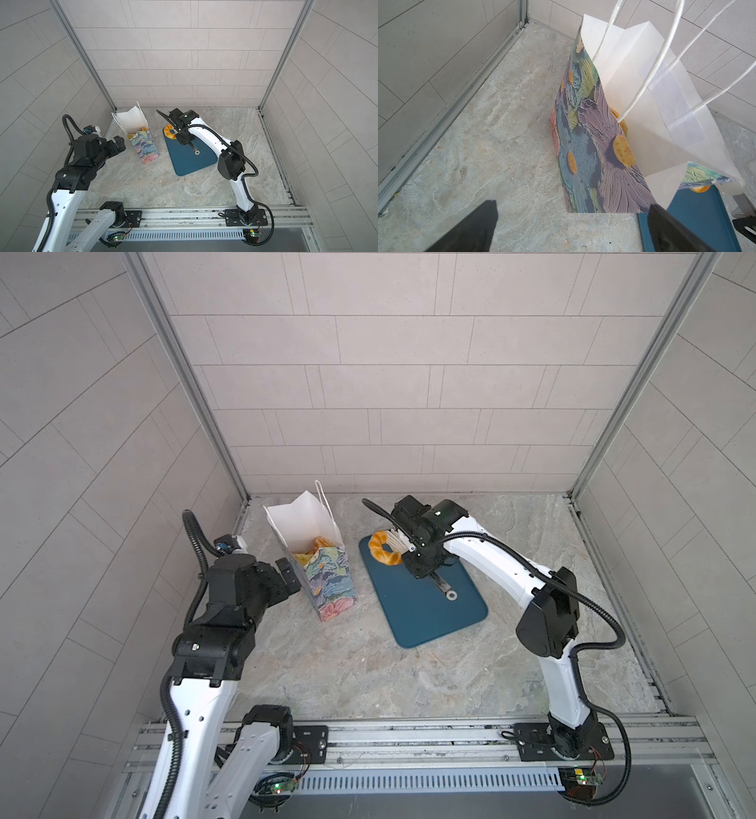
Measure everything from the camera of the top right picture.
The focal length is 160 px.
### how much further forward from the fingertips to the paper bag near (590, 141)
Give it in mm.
105

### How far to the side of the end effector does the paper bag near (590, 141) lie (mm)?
right: 23

